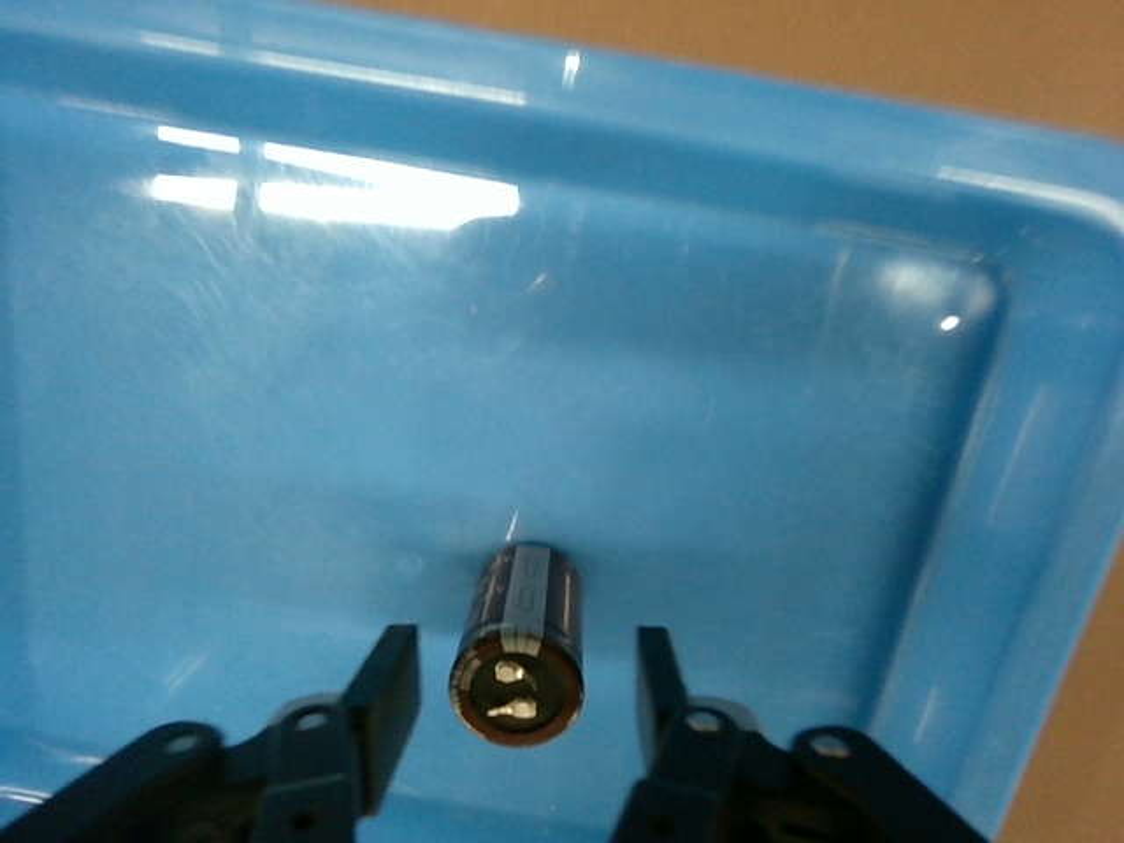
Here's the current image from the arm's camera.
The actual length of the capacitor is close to 5.3 centimeters.
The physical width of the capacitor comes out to 2.7 centimeters.
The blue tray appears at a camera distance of 16.7 centimeters.
